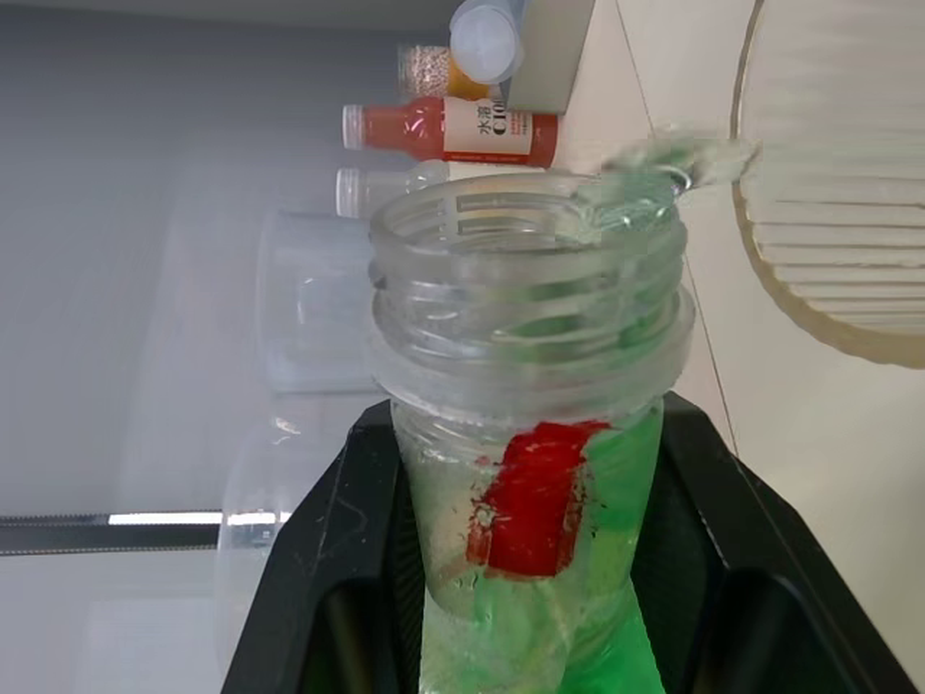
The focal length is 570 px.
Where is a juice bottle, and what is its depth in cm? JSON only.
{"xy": [448, 129], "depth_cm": 50.0}
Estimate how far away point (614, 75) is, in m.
0.376
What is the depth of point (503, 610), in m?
0.068
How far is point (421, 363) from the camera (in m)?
0.061
